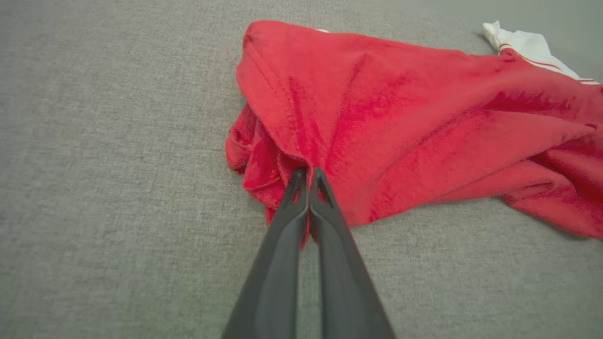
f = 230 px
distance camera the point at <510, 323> 11.2cm
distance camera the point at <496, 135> 14.7cm
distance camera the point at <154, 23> 16.4cm
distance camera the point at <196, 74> 14.5cm
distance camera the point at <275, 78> 11.5cm
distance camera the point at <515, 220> 13.8cm
